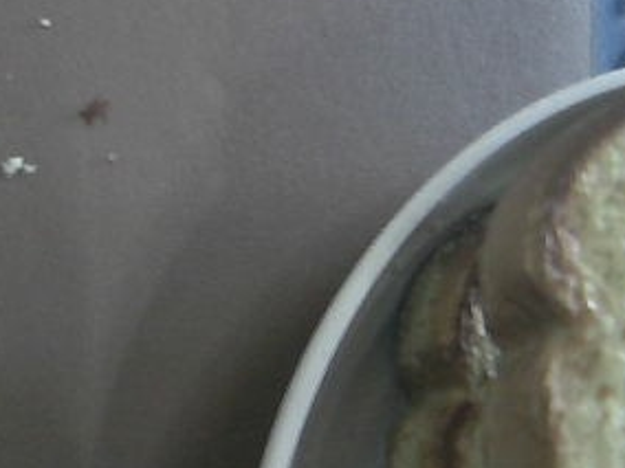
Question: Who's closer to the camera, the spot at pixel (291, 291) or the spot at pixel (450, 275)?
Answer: The spot at pixel (450, 275).

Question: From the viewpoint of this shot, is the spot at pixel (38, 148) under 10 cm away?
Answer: No.

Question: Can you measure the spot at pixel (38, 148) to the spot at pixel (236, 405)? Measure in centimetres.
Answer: 6.0 cm.

